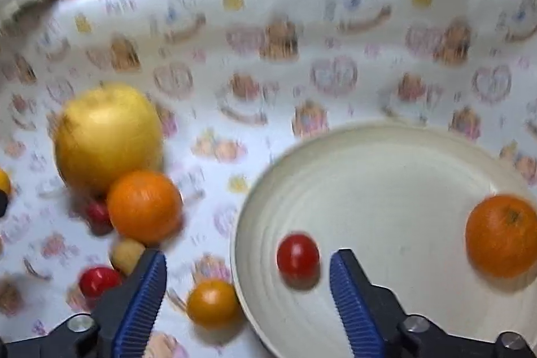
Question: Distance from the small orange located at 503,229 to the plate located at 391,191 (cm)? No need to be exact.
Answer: Roughly 9cm.

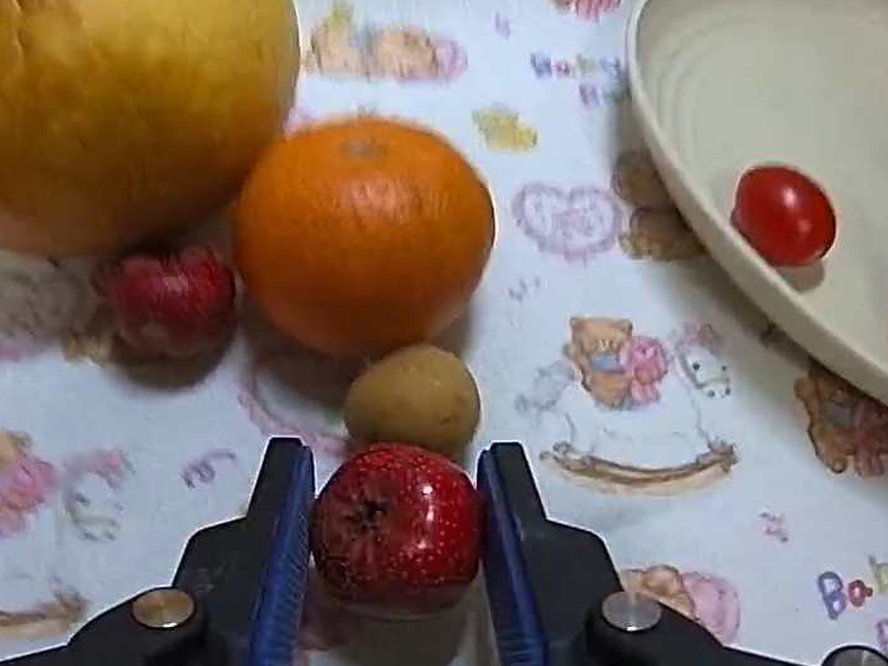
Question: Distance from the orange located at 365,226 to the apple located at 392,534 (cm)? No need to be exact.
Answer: Roughly 6cm.

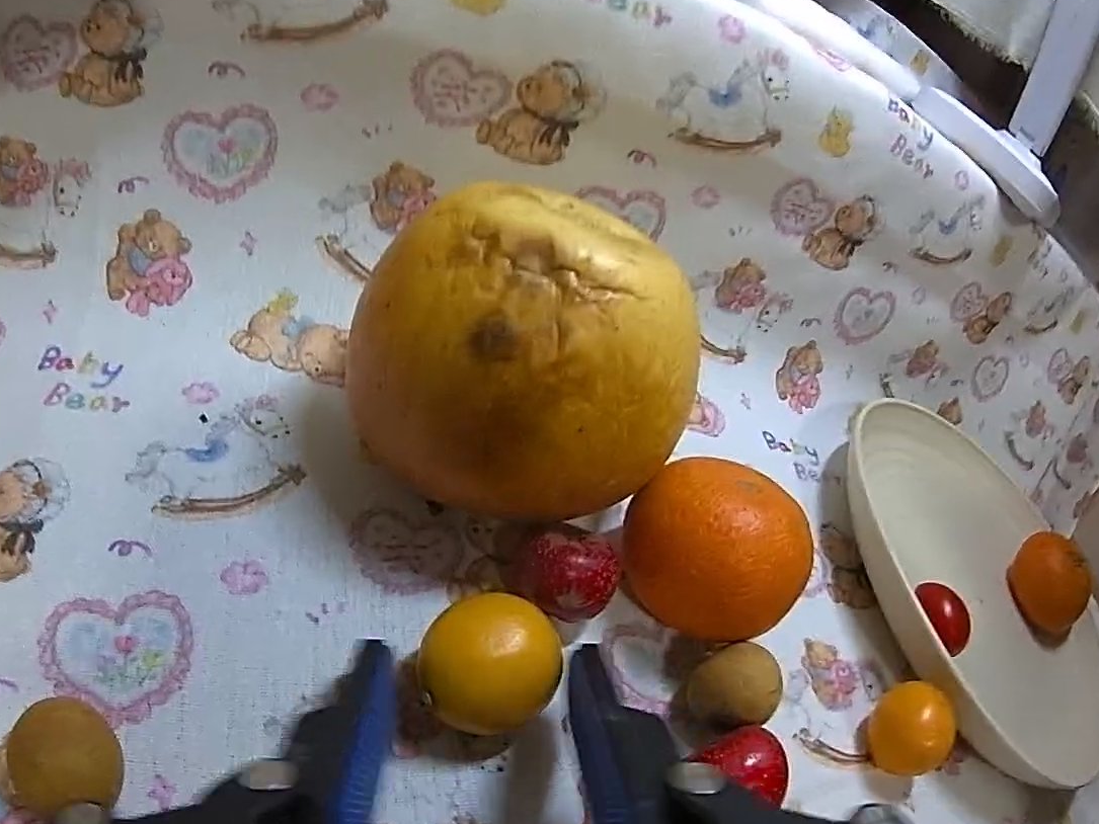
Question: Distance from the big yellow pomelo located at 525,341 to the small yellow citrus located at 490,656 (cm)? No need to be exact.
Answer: Roughly 6cm.

